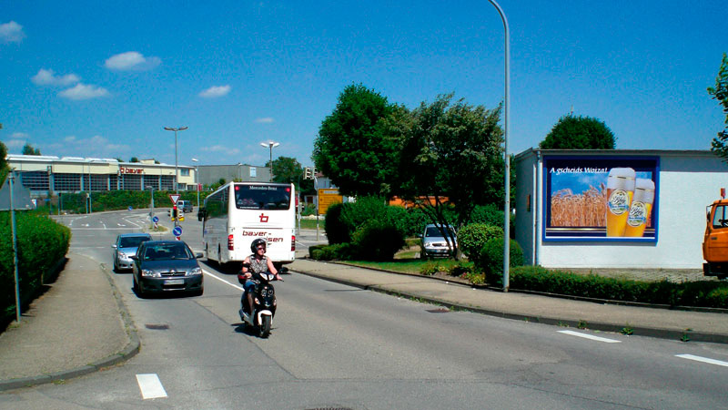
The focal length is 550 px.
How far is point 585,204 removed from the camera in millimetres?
18781

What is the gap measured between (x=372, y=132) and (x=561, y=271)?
18.2 meters

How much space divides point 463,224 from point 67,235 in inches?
764

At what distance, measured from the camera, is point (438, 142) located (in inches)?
814

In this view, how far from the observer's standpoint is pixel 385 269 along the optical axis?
2198cm

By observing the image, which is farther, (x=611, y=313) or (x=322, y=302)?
(x=322, y=302)

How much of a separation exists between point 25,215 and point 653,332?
15155 millimetres

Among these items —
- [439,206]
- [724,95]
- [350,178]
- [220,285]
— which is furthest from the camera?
[350,178]

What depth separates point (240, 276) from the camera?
971 centimetres

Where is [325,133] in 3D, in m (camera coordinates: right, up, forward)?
(-2.23, 4.11, 31.72)

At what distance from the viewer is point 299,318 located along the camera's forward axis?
1183cm

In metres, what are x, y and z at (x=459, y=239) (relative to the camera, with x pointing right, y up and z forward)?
(3.16, -1.13, 18.31)

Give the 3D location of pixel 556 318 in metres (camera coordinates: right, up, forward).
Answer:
(3.77, -2.22, 10.80)

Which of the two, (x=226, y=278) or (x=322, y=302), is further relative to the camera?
(x=226, y=278)

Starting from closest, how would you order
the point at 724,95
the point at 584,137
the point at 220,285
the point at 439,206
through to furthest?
the point at 724,95, the point at 220,285, the point at 439,206, the point at 584,137

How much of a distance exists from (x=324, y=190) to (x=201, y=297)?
19829 millimetres

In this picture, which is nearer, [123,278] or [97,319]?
[97,319]

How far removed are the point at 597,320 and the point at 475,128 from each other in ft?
36.2

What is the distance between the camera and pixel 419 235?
4697 centimetres

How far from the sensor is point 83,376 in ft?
23.5

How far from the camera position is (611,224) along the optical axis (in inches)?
742

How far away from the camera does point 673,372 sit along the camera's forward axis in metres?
7.10

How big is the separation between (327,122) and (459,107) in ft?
41.1
